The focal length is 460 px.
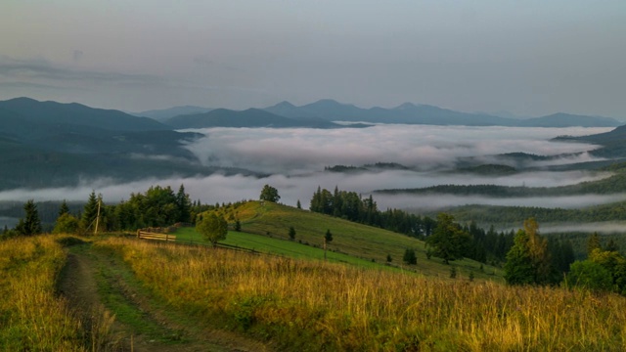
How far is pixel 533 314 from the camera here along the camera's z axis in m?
10.1

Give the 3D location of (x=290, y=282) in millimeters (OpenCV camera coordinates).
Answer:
(-704, 3397, 14797)

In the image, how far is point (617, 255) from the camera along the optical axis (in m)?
66.5

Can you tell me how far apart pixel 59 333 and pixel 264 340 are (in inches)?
177

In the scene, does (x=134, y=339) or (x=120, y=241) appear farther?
(x=120, y=241)

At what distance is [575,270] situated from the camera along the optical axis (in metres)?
58.2

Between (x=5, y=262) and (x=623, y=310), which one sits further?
(x=5, y=262)

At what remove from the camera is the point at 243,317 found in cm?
1202

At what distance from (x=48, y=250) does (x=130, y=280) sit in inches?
411

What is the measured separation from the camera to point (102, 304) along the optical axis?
15336 millimetres

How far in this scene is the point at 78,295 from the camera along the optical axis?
16.6 metres

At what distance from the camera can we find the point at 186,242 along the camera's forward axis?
43000 mm

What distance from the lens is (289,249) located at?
5556 cm

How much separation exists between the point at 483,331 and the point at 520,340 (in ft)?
2.44

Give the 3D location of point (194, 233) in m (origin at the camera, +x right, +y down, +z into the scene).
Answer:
(-14.80, 7.13, 57.59)

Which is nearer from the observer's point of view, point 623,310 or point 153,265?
point 623,310

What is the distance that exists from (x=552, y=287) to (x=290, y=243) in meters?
51.6

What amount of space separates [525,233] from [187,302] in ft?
211

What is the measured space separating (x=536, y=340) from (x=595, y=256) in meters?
65.2

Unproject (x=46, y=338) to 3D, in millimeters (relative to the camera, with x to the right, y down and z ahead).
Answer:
(-5310, 3245, 9211)

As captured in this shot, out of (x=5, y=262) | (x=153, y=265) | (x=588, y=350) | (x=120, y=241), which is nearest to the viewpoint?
(x=588, y=350)

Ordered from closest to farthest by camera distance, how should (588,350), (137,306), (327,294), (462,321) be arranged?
(588,350)
(462,321)
(327,294)
(137,306)

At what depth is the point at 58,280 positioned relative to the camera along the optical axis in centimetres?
1881
